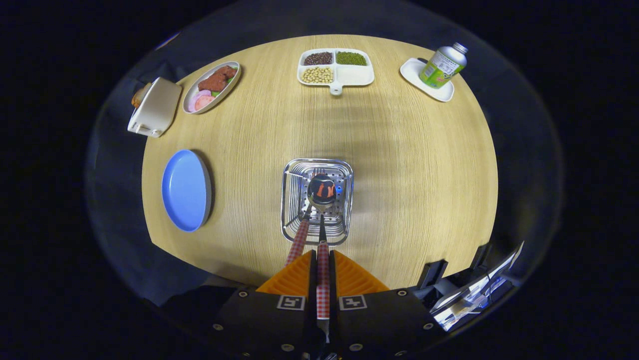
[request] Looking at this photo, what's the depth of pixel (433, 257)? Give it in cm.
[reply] 26.2
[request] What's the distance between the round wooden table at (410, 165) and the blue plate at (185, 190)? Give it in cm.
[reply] 49.0
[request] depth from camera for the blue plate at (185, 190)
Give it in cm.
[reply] 29.1
